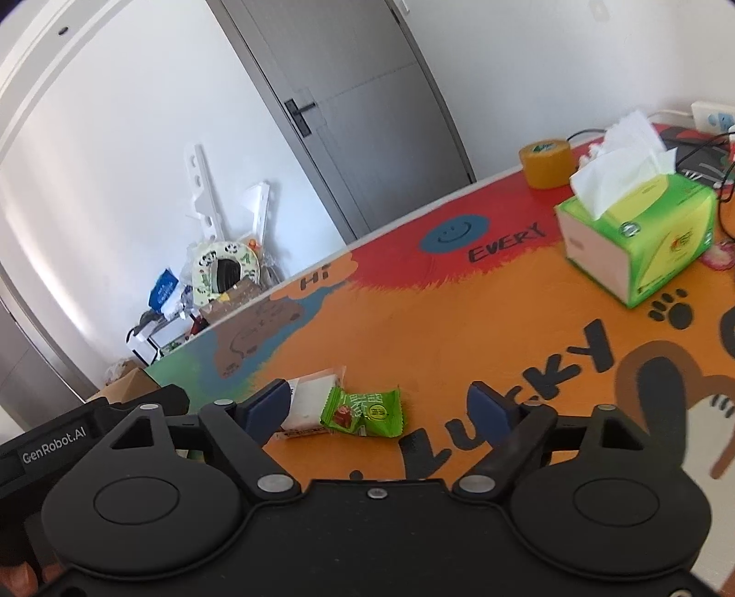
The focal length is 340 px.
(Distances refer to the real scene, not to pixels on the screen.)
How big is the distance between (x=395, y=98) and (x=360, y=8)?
22.84 inches

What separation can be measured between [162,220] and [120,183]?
382mm

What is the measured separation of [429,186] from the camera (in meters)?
1.902

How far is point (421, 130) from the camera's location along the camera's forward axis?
67.95 inches

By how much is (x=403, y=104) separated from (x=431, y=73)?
0.792 feet

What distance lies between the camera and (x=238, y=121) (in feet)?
5.037

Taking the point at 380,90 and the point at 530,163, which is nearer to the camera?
the point at 530,163

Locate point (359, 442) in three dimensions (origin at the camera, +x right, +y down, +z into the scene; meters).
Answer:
(-0.013, 0.104, 0.242)

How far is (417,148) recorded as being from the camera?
5.829ft

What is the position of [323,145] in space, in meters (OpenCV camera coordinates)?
(-0.292, -0.844, 1.689)

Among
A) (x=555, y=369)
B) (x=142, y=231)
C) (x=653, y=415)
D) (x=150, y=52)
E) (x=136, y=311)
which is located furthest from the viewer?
(x=136, y=311)

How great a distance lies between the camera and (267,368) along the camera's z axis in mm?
381

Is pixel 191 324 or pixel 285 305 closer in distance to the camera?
pixel 285 305

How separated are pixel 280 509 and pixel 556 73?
1059 mm

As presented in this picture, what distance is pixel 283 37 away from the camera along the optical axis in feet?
4.406

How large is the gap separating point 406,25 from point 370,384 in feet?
6.226

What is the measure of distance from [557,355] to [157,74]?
2149mm

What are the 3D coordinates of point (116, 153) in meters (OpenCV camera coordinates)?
(-1.531, -0.879, 1.433)

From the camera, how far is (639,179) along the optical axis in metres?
0.200

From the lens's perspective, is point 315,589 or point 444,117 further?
point 444,117

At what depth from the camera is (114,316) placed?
6.352 feet

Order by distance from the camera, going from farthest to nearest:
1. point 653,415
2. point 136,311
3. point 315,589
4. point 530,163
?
point 136,311 > point 530,163 > point 653,415 > point 315,589

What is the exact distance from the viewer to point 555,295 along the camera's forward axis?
10.42 inches
